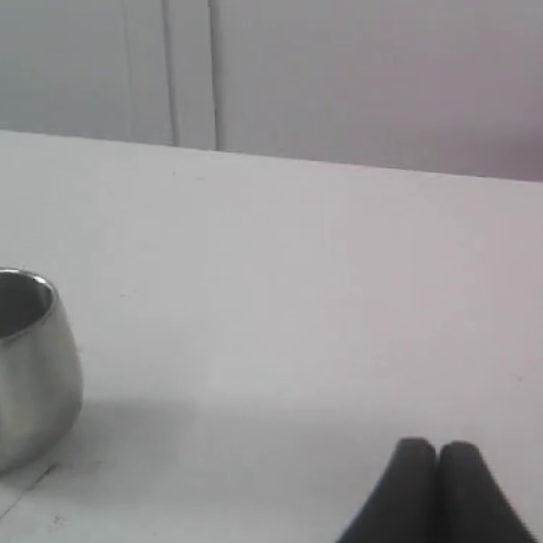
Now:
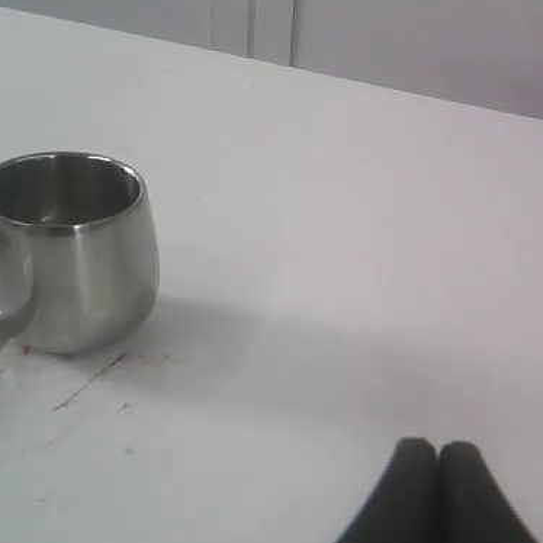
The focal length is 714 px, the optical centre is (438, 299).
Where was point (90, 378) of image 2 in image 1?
[19, 495]
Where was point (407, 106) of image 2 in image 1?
[331, 177]
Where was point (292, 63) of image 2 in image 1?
[216, 145]
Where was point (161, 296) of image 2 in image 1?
[87, 401]
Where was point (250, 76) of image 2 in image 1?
[172, 164]
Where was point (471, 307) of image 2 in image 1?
[406, 369]
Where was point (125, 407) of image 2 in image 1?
[56, 520]
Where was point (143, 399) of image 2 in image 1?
[74, 510]
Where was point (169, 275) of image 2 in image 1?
[96, 376]
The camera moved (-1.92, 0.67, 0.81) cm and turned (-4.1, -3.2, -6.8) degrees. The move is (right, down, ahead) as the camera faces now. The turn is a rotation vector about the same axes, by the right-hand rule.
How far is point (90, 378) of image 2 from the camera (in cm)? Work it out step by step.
In image 1: (19, 495)
Lens distortion: too large to triangulate
Depth ≈ 35.2 cm
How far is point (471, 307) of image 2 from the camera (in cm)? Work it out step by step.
In image 1: (406, 369)
Lens distortion: small
Without the rotation = (406, 369) rotated by (4.1, 3.2, 6.8) degrees = (441, 316)
Disparity in x = 441 - 471 = -30 px
Pixels from centre = 441 - 438 = 3 px
Depth = (focal length · move right - pixels from centre · move ahead) / disparity = (714 · (-1.92) - 3 · 0.81) / (-30) = (-1370.88 - 2.43) / (-30) = -1373.31 / (-30) = 45.8 cm
